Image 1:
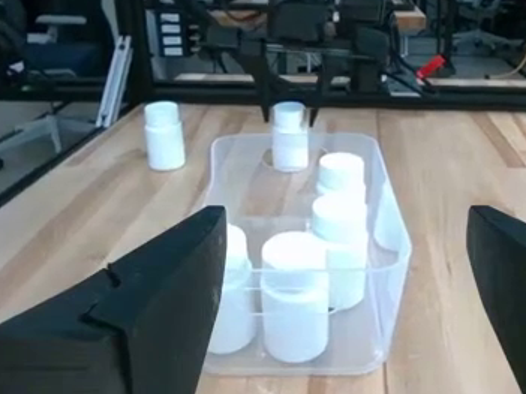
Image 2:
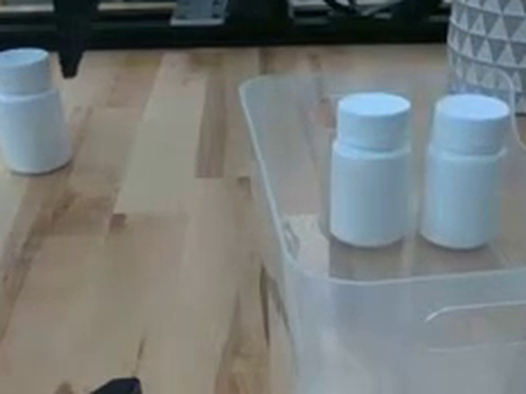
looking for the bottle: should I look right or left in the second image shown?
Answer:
right
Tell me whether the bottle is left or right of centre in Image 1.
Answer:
left
